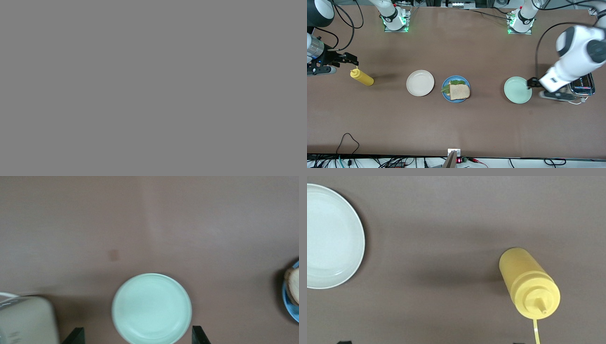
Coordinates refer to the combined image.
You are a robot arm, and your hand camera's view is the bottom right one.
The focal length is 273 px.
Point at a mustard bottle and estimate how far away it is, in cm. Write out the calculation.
Pixel: (528, 281)
Edge pixels: (522, 315), (560, 299)
Size in pixels = √((560 - 522)² + (315 - 299)²) = 41 px
True size ≈ 5.4 cm
Distance = focal length × true size / size in pixels = 273 × 5.4 / 41 = 36.0 cm
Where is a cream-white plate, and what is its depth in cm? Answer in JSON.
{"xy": [312, 235], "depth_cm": 51.9}
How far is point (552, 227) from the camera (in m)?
0.50
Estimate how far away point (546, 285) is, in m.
0.36
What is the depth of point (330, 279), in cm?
52.9
